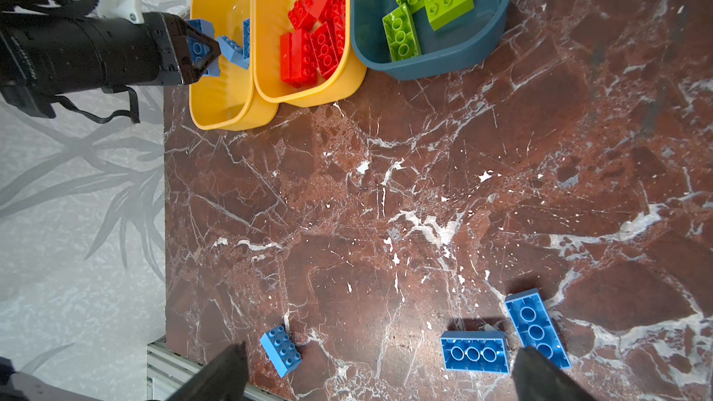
> If the camera image is displayed rotated a half-turn, which side, right or left, would the blue lego at (535, 328) be on relative to the blue brick at (283, 354)?
(A) left
(B) right
A
> Where should a robot be, left or right of the blue lego at (535, 328), to push it away from the side edge of the picture it's nearest?
(A) right
(B) left
A
> From the camera's view, which way should the gripper move to get away from the blue brick at (283, 354): right or left?
(A) right
(B) left
A
